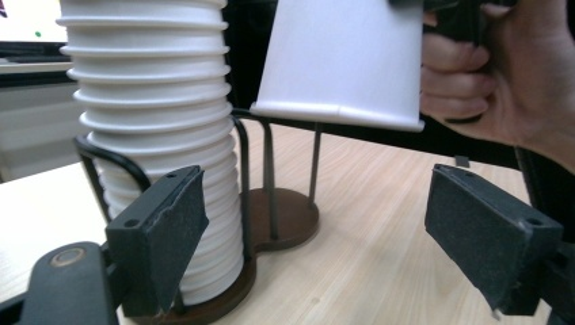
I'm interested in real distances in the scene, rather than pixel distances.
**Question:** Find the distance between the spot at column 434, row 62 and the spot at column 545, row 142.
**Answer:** 98 millimeters

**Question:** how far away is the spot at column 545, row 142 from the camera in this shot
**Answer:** 204 millimeters

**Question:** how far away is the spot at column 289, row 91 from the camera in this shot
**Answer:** 126 millimeters

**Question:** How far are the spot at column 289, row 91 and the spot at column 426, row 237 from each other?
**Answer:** 247 millimeters

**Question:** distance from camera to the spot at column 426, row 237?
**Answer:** 299 millimeters

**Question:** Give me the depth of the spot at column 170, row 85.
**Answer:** 149 millimeters

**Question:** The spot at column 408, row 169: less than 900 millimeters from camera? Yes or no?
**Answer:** yes

